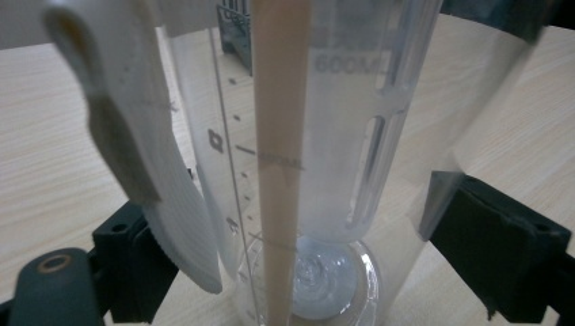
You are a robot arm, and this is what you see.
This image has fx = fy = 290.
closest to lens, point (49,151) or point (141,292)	Point (141,292)
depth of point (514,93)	28.8 centimeters
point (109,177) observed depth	18.9 centimeters
